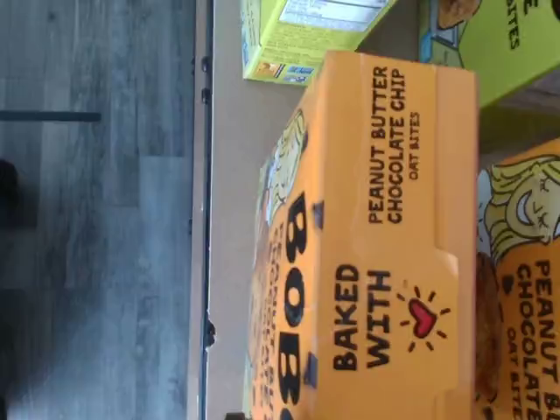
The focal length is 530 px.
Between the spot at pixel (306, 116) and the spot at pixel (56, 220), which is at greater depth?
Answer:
The spot at pixel (56, 220).
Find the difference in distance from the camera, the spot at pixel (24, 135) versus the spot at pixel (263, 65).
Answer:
69.0 cm.
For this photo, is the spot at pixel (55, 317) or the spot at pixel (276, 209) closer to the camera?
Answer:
The spot at pixel (276, 209).
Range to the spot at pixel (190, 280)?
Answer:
98.7 cm.
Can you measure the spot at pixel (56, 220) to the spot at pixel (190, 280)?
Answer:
26.2 cm.
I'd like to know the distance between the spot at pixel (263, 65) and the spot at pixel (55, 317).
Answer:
80.2 cm.
